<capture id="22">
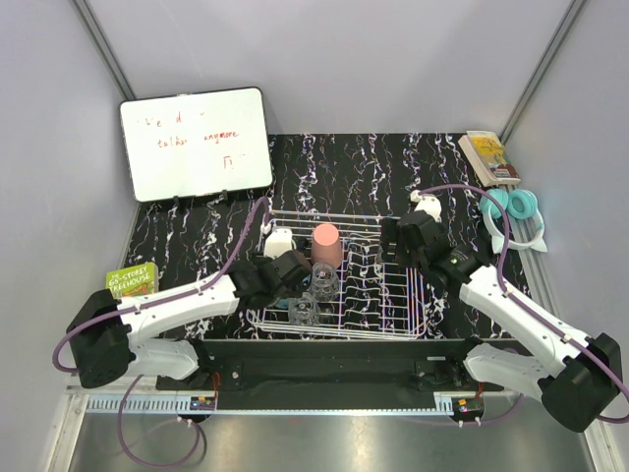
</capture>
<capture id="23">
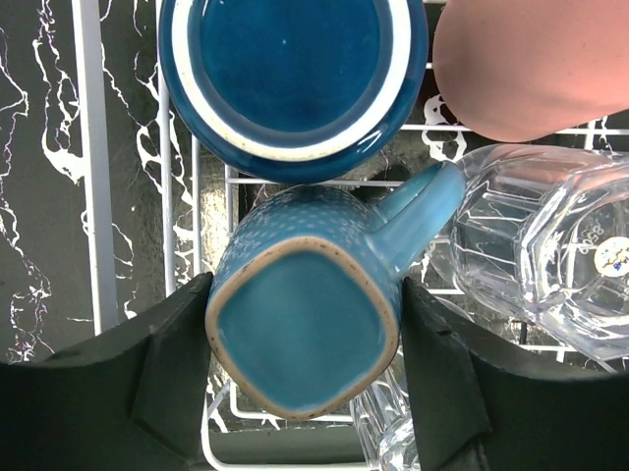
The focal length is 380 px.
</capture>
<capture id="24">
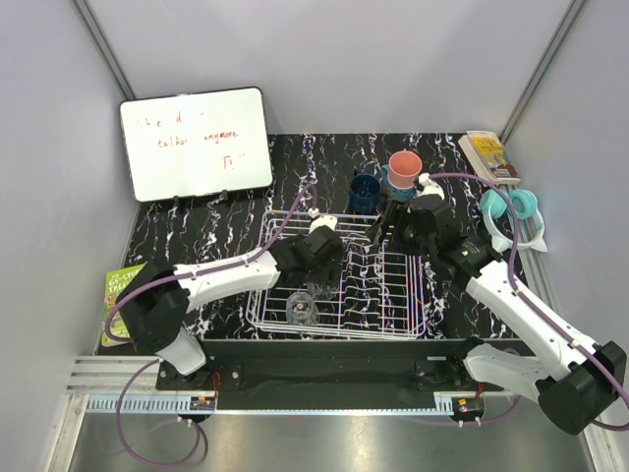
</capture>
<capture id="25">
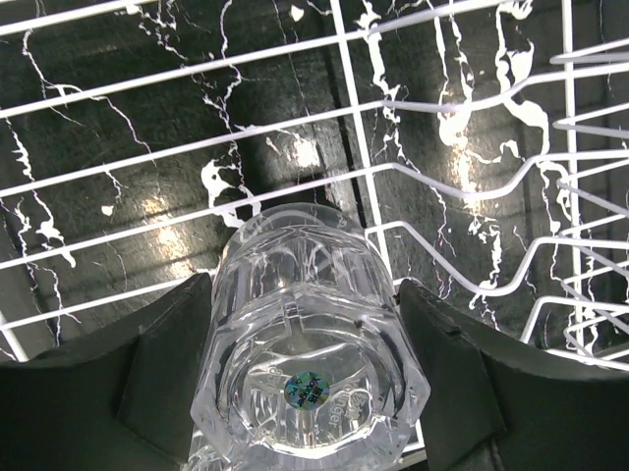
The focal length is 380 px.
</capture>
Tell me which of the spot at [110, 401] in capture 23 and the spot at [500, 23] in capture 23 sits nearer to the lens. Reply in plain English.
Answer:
From the camera's viewpoint, the closer of the spot at [110, 401] in capture 23 and the spot at [500, 23] in capture 23 is the spot at [110, 401] in capture 23.
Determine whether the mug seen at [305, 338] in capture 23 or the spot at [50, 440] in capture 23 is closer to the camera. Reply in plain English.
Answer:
Between the mug seen at [305, 338] in capture 23 and the spot at [50, 440] in capture 23, the one closer to the camera is the spot at [50, 440] in capture 23.
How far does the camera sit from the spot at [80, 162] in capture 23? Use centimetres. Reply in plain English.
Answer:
The spot at [80, 162] in capture 23 has a depth from the camera of 22.0cm.
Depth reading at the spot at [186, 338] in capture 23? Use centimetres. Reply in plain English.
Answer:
The range from the camera to the spot at [186, 338] in capture 23 is 9.9cm.
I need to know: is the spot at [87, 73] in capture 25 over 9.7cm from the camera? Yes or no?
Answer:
yes
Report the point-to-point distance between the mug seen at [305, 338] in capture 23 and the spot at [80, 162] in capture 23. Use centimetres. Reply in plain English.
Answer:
The straight-line distance between the mug seen at [305, 338] in capture 23 and the spot at [80, 162] in capture 23 is 18.9cm.
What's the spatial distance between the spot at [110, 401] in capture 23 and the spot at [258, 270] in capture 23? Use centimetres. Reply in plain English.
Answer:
The vector from the spot at [110, 401] in capture 23 to the spot at [258, 270] in capture 23 has a length of 4.8cm.
